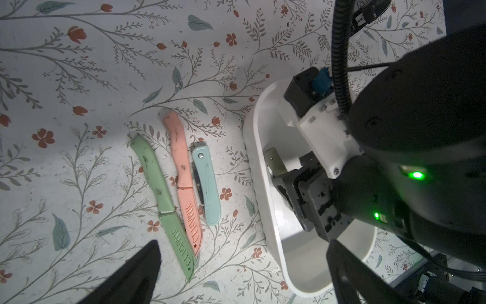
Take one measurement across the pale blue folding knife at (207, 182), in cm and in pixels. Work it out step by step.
Actual span ≈ 2.5 cm
Edge pixels: (196, 185), (216, 181)
Apparent span = √((216 - 196)² + (185 - 181)²) = 20 px
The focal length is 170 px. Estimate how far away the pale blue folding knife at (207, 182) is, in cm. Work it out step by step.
Distance from the camera = focal length · actual span / apparent span = 170 · 2.5 / 20 = 21.2 cm
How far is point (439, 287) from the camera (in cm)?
36.7
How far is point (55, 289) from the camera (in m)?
0.170
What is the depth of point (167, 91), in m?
0.208
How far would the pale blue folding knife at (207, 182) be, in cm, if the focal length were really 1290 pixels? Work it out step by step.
Distance from the camera = focal length · actual span / apparent span = 1290 · 2.5 / 20 = 161.2 cm
